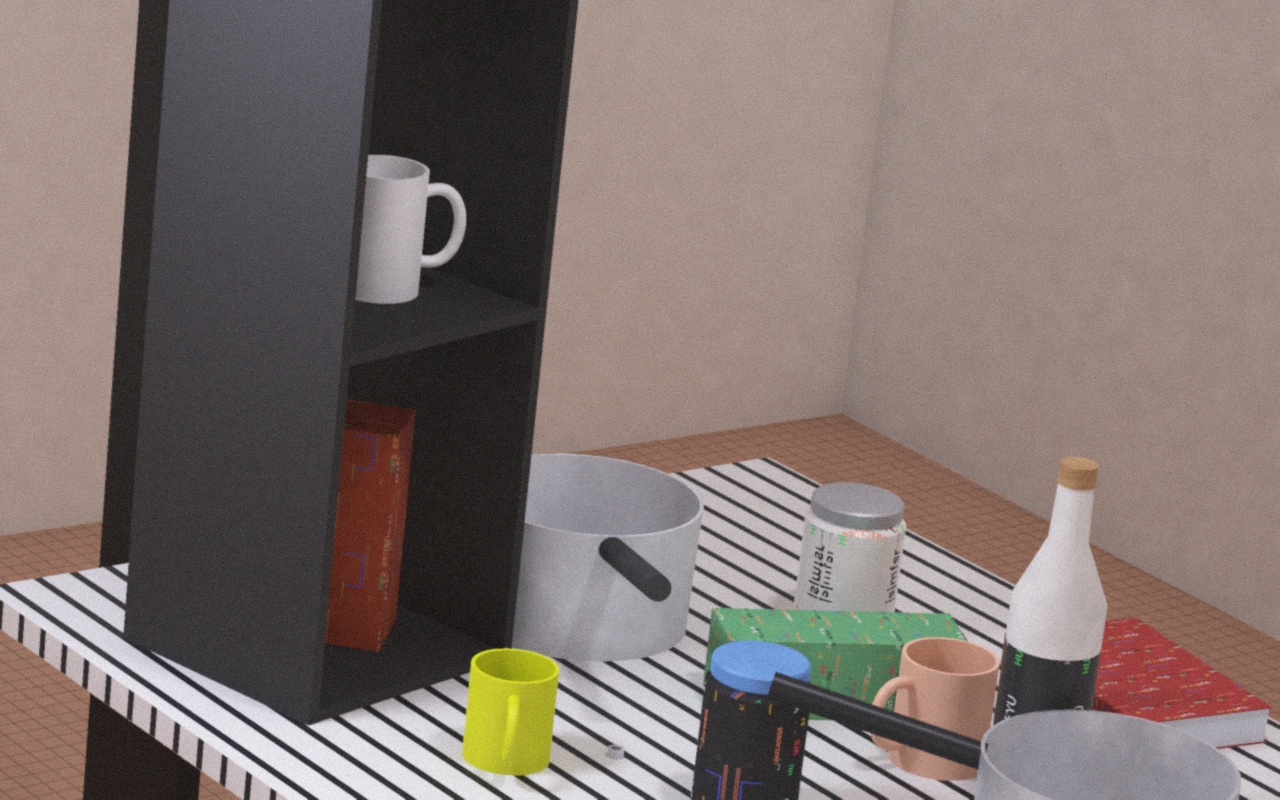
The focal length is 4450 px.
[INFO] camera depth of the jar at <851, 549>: 382 cm
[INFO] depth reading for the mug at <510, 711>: 349 cm
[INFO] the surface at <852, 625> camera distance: 373 cm
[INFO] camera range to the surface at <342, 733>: 358 cm
